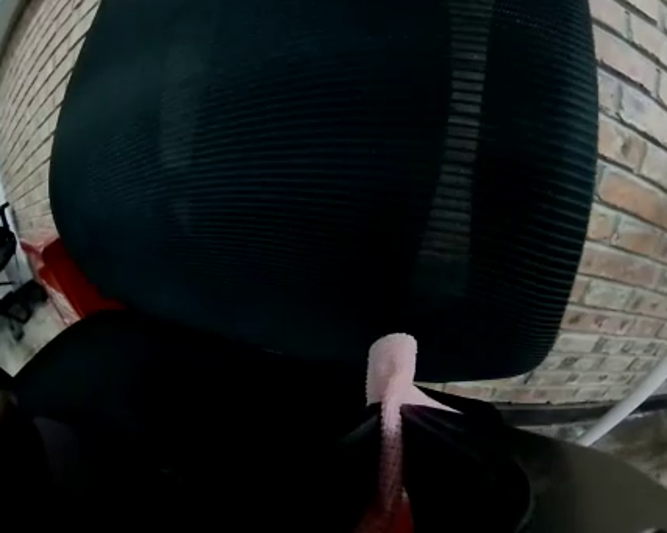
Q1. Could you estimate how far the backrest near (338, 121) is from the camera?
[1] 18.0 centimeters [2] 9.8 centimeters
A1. 2

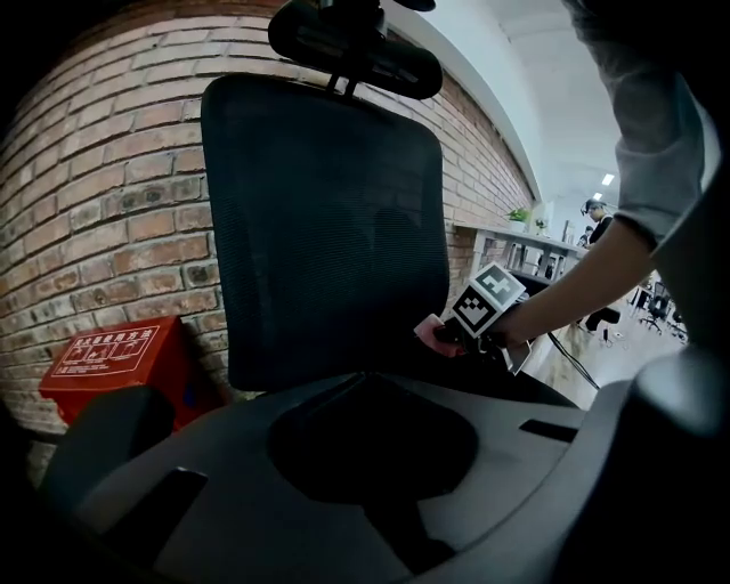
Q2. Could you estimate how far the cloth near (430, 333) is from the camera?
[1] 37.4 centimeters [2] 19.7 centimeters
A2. 1

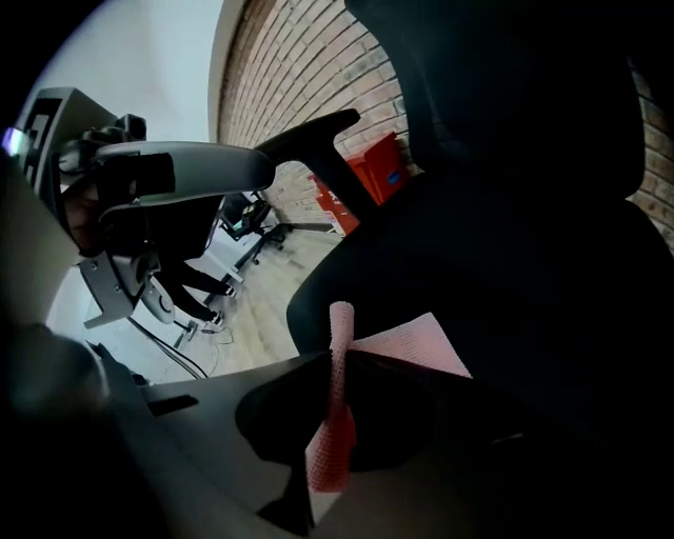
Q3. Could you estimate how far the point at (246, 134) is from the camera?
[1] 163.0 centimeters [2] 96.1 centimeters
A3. 2

